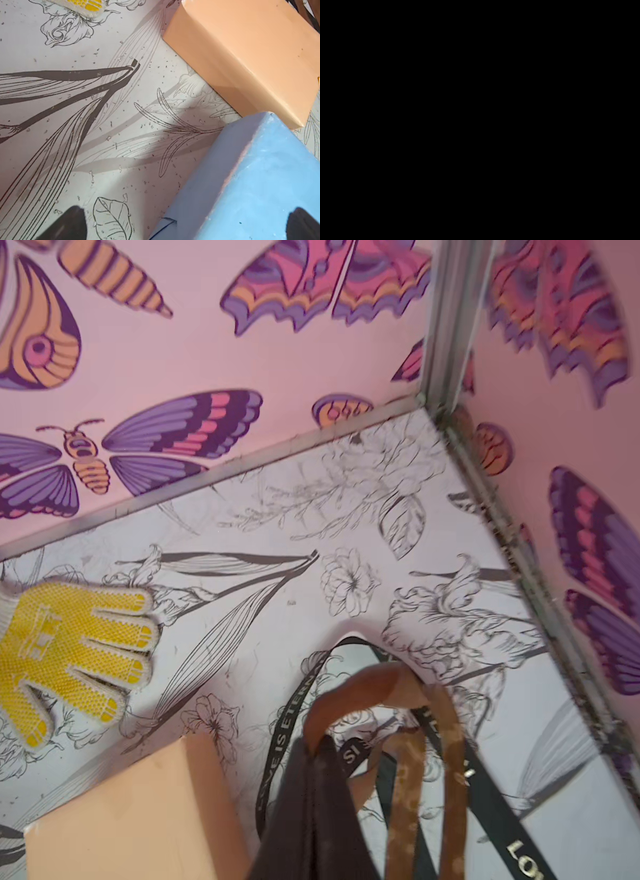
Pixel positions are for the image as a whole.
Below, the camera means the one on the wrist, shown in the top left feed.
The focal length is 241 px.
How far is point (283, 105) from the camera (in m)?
0.23
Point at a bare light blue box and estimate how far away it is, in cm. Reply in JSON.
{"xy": [262, 208], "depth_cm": 17.0}
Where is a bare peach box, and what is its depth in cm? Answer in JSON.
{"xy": [246, 37], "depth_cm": 24.9}
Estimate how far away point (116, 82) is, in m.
0.25
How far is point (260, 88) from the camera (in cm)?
23.6
